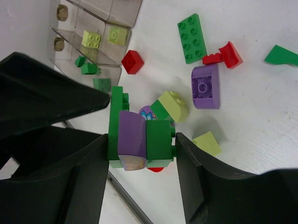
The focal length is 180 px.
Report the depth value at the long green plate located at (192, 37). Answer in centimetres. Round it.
26 centimetres

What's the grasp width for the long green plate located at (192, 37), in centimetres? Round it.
3 centimetres

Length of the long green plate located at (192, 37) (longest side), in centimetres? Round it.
6 centimetres

